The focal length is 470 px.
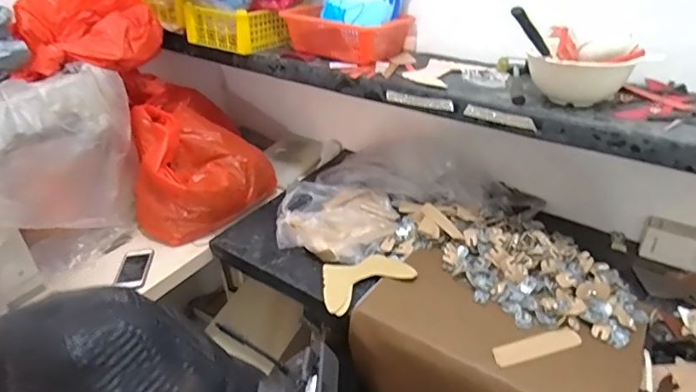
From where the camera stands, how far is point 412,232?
1163mm

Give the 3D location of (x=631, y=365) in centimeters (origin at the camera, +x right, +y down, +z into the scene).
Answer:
(51.4, 30.7, 85.1)

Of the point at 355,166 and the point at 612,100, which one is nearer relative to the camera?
the point at 612,100

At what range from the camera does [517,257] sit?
105.0cm

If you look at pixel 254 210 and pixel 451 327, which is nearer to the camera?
pixel 451 327

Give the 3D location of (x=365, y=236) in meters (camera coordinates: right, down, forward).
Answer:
(0.043, 0.101, 1.177)

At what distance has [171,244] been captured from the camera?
3.998ft

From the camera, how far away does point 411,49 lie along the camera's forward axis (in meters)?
1.270

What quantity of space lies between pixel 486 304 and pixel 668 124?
18.71 inches

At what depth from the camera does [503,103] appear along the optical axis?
94.5 centimetres

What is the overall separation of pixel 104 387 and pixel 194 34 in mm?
1199

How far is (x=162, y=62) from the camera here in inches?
68.68

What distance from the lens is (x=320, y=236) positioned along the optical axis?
1.130 metres

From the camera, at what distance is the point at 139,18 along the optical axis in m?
1.289

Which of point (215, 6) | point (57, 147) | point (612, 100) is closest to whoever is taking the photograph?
point (612, 100)

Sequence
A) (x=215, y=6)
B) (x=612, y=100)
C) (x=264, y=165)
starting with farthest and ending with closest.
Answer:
(x=264, y=165), (x=215, y=6), (x=612, y=100)

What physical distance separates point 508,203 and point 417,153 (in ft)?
0.984

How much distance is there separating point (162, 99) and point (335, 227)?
2.032 ft

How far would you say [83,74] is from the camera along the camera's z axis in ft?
3.758

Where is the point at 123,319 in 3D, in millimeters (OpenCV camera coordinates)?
(-160, 89, 343)

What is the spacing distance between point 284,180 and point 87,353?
1.172m

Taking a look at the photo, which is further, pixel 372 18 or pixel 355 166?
pixel 355 166

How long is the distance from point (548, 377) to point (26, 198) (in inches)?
44.38
